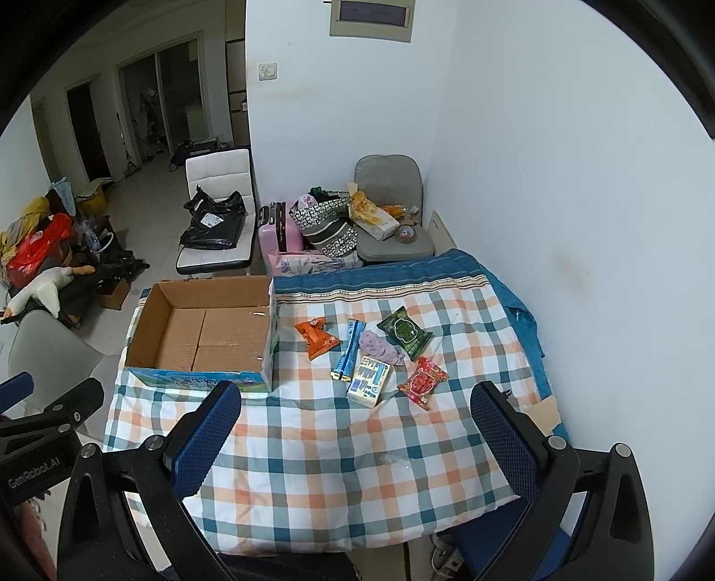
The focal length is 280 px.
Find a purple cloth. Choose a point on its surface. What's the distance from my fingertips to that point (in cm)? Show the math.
Where the fingertips would meet: at (357, 378), depth ≈ 12.9 cm
Purple cloth: at (373, 346), depth ≈ 63.6 cm
Forward = object depth - fingertip depth = 63.6 - 12.9 = 50.7 cm
Right of the fingertips ≈ 4.1 cm
Down from the fingertips ≈ 6.5 cm
Total distance = sqrt(forward^2 + right^2 + down^2) = sqrt(50.7^2 + 4.1^2 + 6.5^2) = 51.3 cm
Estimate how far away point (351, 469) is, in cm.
46.7
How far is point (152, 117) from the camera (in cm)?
303.3
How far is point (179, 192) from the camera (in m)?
2.559
